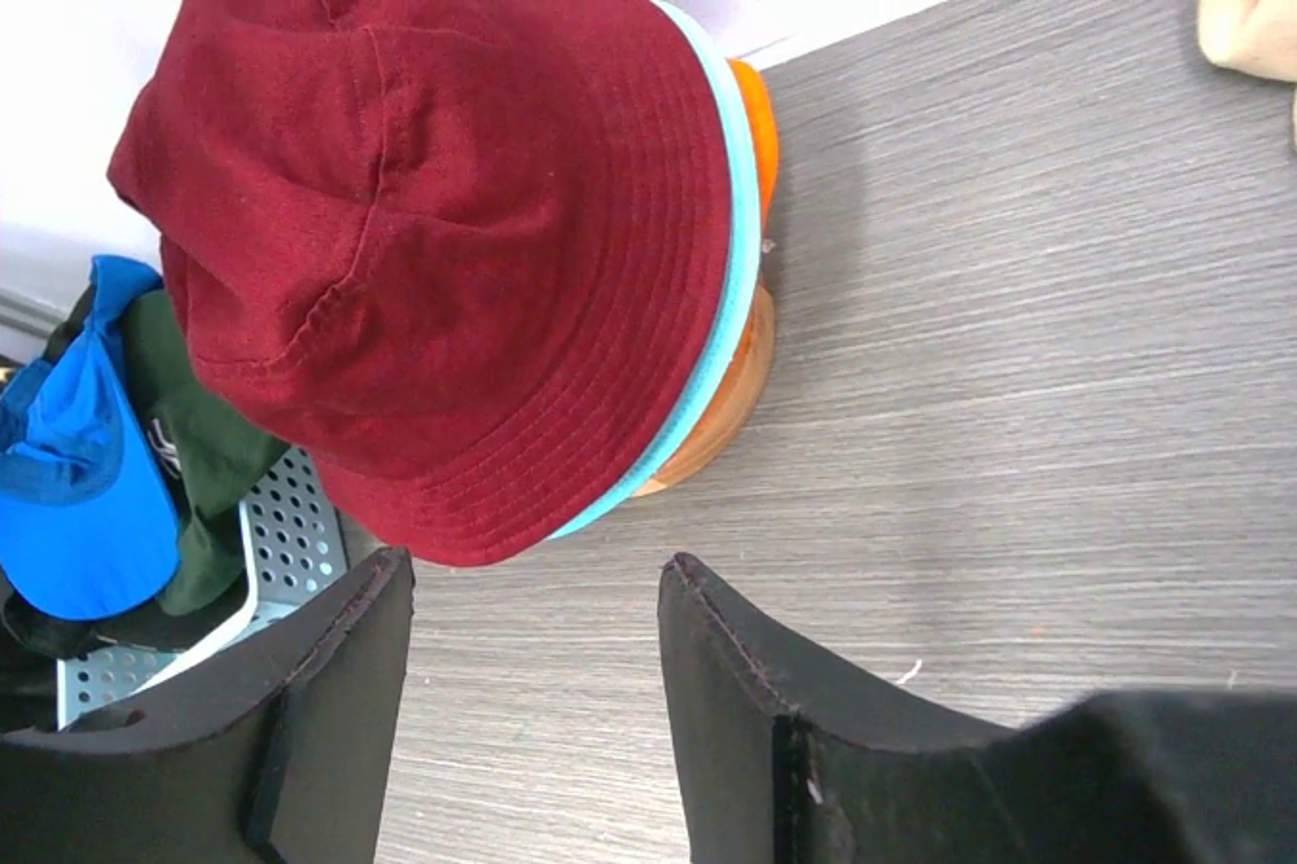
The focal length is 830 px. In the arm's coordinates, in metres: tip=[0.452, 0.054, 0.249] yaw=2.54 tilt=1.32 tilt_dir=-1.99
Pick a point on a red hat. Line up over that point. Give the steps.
Red hat: at (418, 171)
Spot straight below the gripper: (884, 697)
Error right in the image ≈ -0.051 m
Error up in the image ≈ 0.127 m
Image right, in the arm's axes = (cos(yaw), sin(yaw)) = (cos(2.54), sin(2.54)) = (-0.824, 0.566)
Image up, in the arm's axes = (-sin(yaw), cos(yaw)) = (-0.566, -0.824)
Move = error right × image right + error up × image up = -0.051 × (-0.824, 0.566) + 0.127 × (-0.566, -0.824) = (-0.030, -0.134) m
Target = tip + move = (0.452, 0.054) + (-0.030, -0.134) = (0.422, -0.080) m
Length of the move = √((-0.030)² + (-0.134)²) = 0.137 m
Lined up before moving (within 0.02 m)? 0.137 ≥ 0.02, so no
